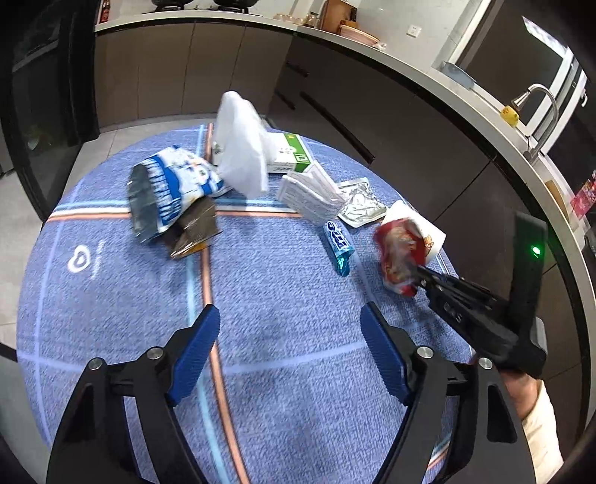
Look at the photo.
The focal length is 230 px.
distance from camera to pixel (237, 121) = 18.6 centimetres.
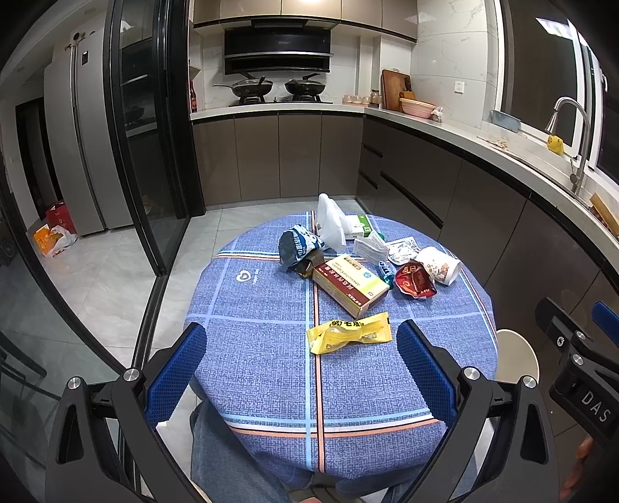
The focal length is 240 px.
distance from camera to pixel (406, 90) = 148.2 centimetres.
